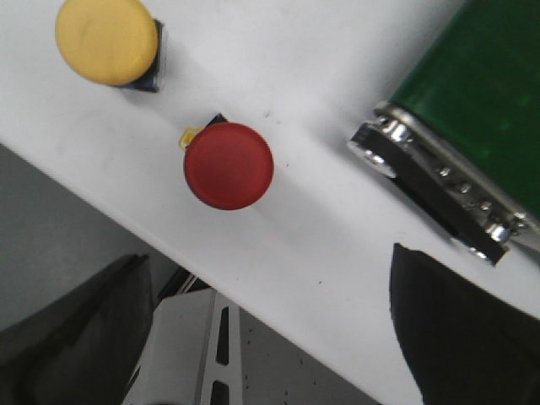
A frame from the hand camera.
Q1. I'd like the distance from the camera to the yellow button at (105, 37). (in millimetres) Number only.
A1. 160

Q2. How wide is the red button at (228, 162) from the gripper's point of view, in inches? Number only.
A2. 1.5

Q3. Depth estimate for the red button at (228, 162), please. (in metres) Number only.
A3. 0.176

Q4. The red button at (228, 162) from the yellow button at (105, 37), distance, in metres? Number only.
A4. 0.067

